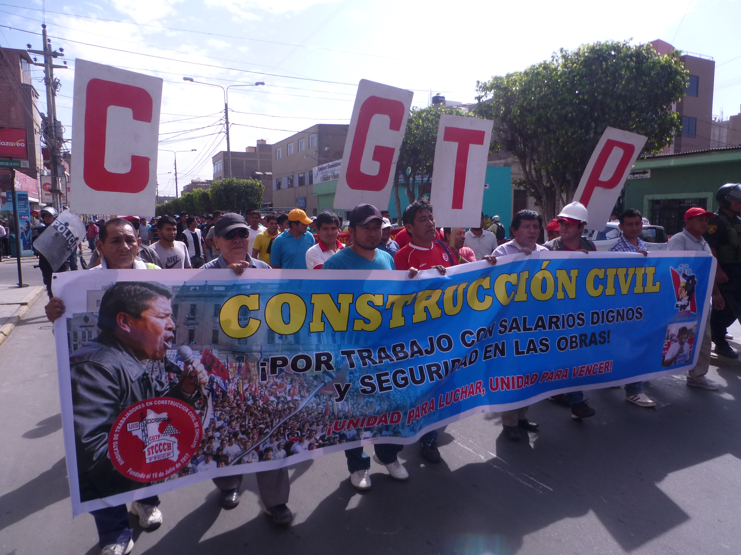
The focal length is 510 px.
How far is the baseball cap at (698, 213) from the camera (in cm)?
487.0
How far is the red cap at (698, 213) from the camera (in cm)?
487.0
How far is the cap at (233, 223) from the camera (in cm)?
275.0
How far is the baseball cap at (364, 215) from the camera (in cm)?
305.0
